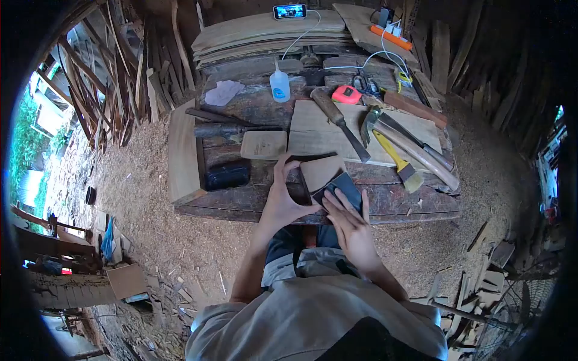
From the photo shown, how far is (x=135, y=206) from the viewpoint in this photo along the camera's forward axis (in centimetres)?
128.6

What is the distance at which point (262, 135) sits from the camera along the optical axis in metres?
0.40

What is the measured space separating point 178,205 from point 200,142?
178mm

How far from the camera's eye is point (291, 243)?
64.1 cm

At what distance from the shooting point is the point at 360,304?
0.23 m

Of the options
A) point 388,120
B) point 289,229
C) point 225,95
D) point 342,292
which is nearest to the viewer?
point 342,292

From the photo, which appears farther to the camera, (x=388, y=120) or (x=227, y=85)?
(x=227, y=85)

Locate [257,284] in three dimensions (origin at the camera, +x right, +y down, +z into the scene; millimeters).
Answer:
(-80, 234, 377)

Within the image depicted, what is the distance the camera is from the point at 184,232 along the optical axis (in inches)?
49.62

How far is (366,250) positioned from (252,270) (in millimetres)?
237

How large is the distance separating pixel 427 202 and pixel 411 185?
0.08 meters

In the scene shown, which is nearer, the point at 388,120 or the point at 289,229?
the point at 388,120

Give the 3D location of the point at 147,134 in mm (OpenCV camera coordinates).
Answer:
(-1645, -553, 1560)

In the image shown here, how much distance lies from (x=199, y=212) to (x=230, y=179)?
11.9cm

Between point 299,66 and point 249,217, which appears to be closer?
point 249,217

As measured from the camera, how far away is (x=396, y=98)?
1.395 ft

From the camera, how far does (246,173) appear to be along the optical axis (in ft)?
1.36

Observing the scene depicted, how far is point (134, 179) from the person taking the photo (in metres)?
1.40

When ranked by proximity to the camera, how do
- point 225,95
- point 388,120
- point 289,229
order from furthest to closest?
point 289,229, point 225,95, point 388,120

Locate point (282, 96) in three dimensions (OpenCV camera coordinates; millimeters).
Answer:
(-25, -228, 445)

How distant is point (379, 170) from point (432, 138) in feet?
0.70

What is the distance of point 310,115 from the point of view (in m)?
0.44

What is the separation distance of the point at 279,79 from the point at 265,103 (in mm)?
96
